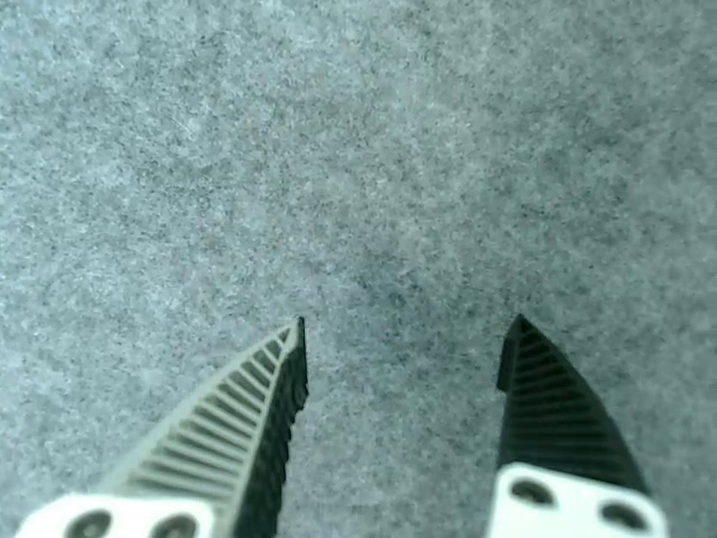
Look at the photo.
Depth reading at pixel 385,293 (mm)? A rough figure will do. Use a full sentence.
The camera depth at pixel 385,293 is 167 millimeters.
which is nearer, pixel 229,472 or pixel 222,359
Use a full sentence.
Of pixel 229,472 and pixel 222,359, nearest the camera position is pixel 229,472.
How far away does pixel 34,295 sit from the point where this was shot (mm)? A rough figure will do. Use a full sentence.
The camera sees pixel 34,295 at a depth of 161 millimeters.
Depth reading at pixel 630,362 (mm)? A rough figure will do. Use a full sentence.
In this image, the depth of pixel 630,362 is roughly 173 millimeters.
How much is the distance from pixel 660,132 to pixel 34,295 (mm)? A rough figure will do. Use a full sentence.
The distance separating pixel 660,132 and pixel 34,295 is roughly 211 millimeters.
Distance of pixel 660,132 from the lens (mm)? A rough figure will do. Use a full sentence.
Measured from the camera, pixel 660,132 is 170 millimeters away.
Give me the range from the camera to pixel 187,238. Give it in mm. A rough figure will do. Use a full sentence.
The z-distance from the camera to pixel 187,238 is 163 millimeters.
